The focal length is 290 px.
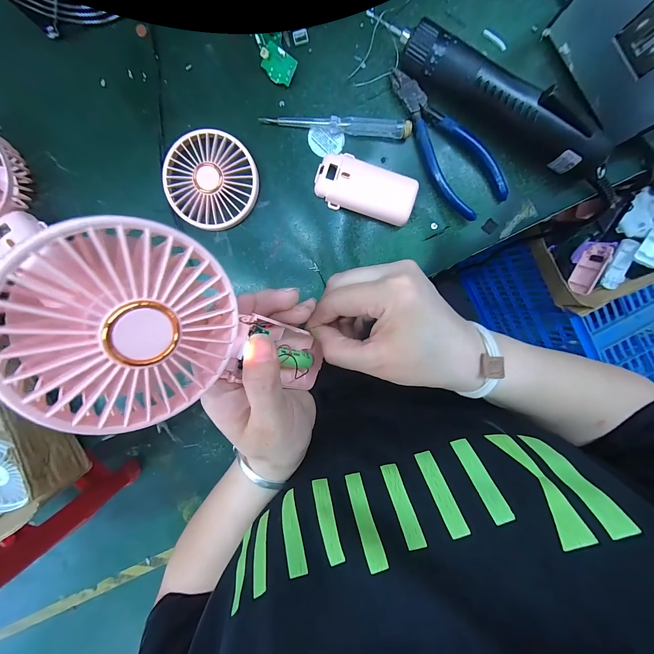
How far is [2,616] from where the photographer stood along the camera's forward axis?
1109 mm

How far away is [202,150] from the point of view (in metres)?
0.271

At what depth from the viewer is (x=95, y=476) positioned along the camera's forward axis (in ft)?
3.089

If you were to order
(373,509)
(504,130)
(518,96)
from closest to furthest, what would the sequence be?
(373,509) → (518,96) → (504,130)

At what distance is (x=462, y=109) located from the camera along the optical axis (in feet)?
0.877

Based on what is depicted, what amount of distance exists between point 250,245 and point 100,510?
1225 millimetres

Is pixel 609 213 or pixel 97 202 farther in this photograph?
pixel 609 213

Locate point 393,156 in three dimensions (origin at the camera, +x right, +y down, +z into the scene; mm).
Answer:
(65, -166, 282)

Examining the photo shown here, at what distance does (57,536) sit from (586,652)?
4.179ft

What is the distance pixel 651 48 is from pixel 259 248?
1.107 feet

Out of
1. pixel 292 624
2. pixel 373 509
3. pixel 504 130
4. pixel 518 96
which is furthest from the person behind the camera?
pixel 504 130

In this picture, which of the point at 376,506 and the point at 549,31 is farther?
the point at 549,31

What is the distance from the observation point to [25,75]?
275mm

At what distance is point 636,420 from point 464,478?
0.159 m

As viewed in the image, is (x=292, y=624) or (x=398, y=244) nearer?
(x=292, y=624)

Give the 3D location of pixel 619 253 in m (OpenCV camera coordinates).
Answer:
(0.579, -0.145, 0.576)

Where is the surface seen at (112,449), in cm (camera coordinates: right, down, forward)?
(-71.9, 40.9, 97.4)

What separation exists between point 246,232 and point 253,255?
0.024 m

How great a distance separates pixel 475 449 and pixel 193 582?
0.869ft

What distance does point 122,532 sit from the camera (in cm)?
110.5

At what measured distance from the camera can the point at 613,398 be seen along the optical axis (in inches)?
9.17

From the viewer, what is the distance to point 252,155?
0.278m

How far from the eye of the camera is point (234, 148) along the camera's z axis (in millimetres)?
274
